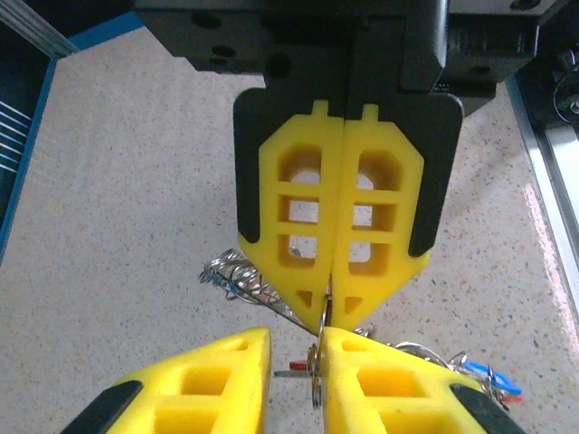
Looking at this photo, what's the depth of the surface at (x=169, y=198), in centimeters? 45.3
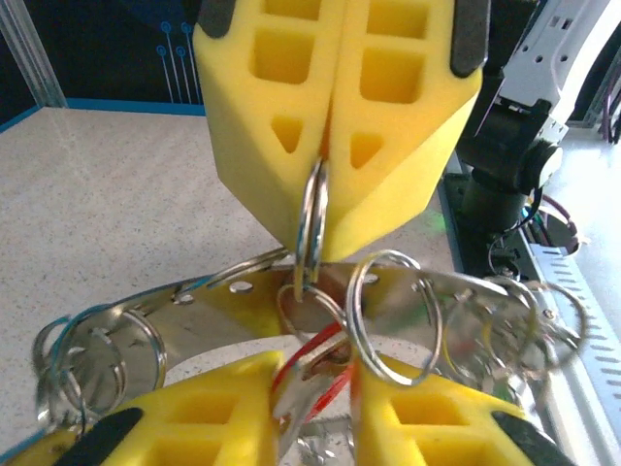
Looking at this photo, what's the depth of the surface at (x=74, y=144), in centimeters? 59.6
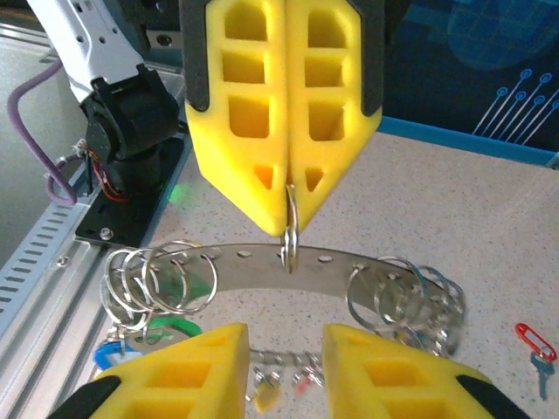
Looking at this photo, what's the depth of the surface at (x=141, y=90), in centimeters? 33.8
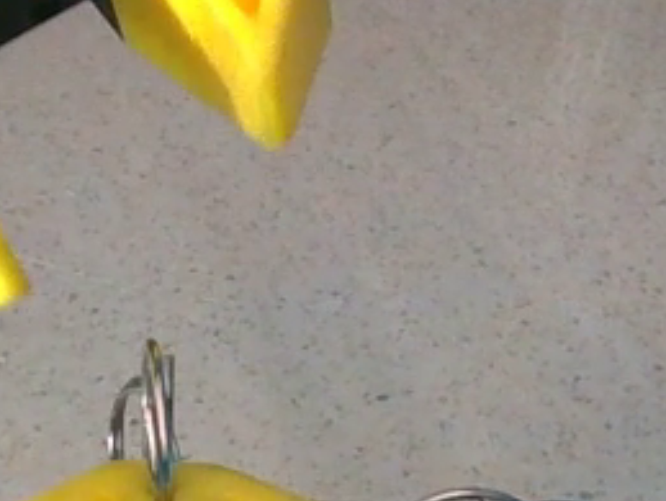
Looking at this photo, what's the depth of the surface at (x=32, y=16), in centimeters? 18.4
